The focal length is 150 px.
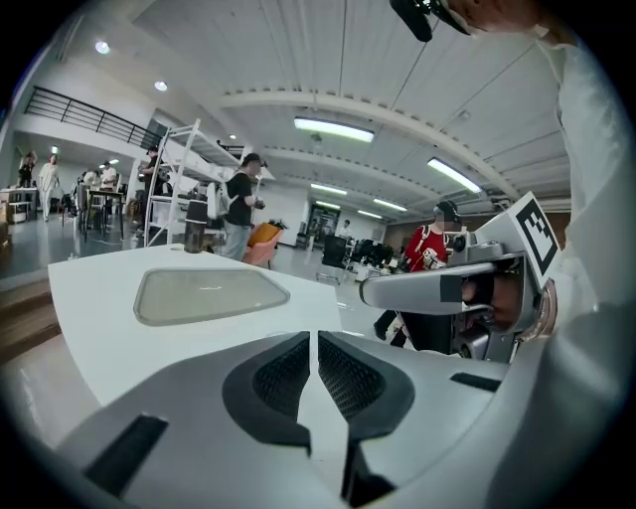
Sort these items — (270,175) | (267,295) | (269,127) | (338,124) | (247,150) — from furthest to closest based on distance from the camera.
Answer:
(270,175) > (247,150) > (269,127) > (338,124) > (267,295)

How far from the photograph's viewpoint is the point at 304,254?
519.8 cm

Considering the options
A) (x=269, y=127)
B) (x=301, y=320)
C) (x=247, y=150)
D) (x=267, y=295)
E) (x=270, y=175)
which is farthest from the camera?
(x=270, y=175)

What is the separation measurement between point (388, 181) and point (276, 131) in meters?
2.912

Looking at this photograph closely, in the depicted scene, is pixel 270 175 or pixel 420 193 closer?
pixel 420 193

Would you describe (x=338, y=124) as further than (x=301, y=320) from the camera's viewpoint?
Yes

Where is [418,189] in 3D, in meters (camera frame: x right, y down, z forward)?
(2.713, -1.787, 3.386)

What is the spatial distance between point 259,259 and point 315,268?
1.863 metres

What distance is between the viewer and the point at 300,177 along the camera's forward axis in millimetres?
4745

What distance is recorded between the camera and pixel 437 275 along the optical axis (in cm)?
8.7

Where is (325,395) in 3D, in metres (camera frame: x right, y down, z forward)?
(0.011, 0.188, 0.160)

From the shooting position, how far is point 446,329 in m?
0.110

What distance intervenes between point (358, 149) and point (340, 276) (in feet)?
9.882

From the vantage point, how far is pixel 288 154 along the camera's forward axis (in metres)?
3.432

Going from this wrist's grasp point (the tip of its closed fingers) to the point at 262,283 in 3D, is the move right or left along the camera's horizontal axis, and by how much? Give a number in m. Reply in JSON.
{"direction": "left", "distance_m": 0.180}

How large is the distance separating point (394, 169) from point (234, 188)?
3.467 meters

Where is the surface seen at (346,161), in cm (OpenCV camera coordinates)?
(72.8, -237.4, 337.6)

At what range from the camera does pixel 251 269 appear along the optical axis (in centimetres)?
54.7

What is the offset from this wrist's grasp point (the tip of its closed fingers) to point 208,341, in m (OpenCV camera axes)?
(-0.183, 0.084, 0.082)

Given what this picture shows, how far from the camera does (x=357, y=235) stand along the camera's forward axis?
512.5cm

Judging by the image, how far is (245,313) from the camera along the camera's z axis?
0.297 meters

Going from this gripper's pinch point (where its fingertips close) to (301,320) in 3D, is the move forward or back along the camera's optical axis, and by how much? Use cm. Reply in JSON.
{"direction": "forward", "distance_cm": 22.2}

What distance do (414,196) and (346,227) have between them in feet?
7.855

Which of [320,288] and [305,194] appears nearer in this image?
[320,288]

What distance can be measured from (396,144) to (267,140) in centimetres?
287.2

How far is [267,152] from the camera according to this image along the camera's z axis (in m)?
3.438

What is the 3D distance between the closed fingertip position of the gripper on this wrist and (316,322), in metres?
0.249
